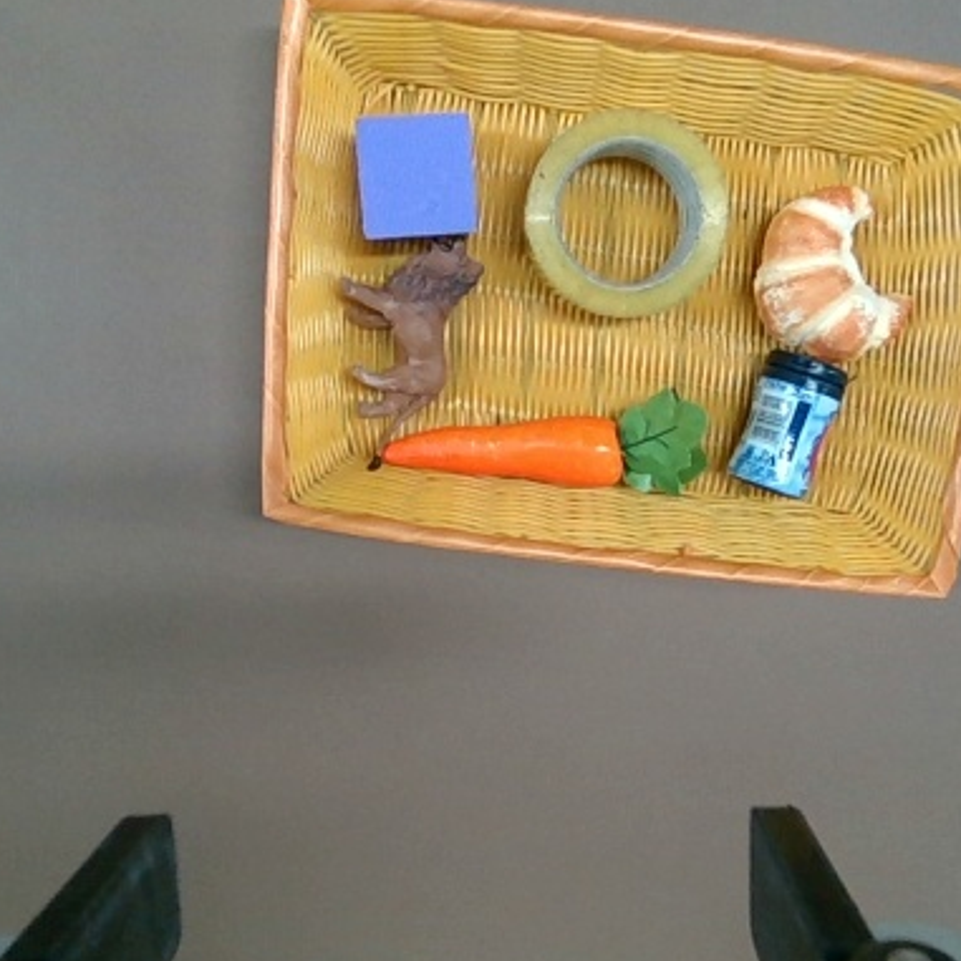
With the camera turning rightward, would whatever is at the centre of the current view leave the shot earlier or later than the croissant near 823,314?
=> Earlier.
If a spotlight crossed the photo starting at the right edge, would it light the croissant near 823,314 before or after lighting the centre?
=> Before.
If I drag the brown figurine near 414,303 straight away from the tape near 657,139, which way does it move in the image, right or left?
=> Left.
Should I advise someone starting from the tape near 657,139 to search to the left in the image for the purple cube near 414,157?
=> Yes.
To come at the brown figurine near 414,303 from its side facing away from the gripper, should you approach it from its left or right, in the camera's view?
=> Left.
